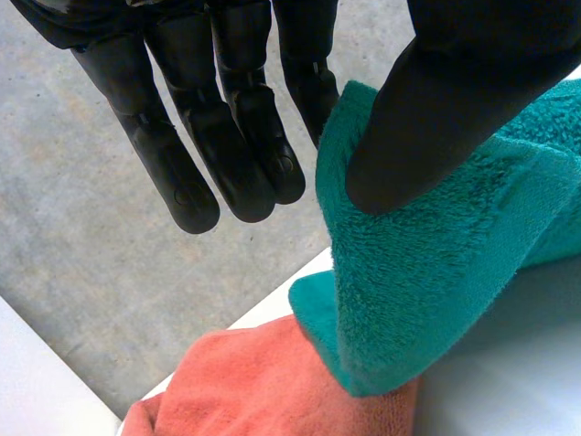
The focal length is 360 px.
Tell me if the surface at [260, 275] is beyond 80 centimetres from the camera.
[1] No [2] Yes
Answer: 1
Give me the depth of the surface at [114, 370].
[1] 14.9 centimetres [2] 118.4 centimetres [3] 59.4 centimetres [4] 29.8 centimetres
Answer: 3
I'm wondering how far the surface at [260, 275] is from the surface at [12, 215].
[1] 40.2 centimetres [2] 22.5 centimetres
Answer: 1
